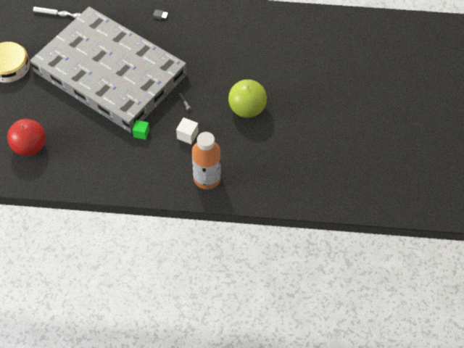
How far off is the box seen at 109,68 from whoever took this picture? Roughly is fine.
5 feet
Looking at this photo, what's the depth of the cube seen at 187,130? Roughly is fine.
5 feet
Say the depth of the spot at pixel 328,198. Roughly is fine.
5 feet
i need the depth for the spot at pixel 25,58
Roughly is fine.
5 feet
Between the spot at pixel 25,58 and the spot at pixel 403,274, how far is it? Roughly is fine.
4 feet
Is the spot at pixel 446,15 at less than 2.6 feet from the camera?
No
Can you tell if the spot at pixel 403,274 is closer to the camera than the spot at pixel 407,64?
No
More than 7 feet between the camera and the spot at pixel 262,172?
No
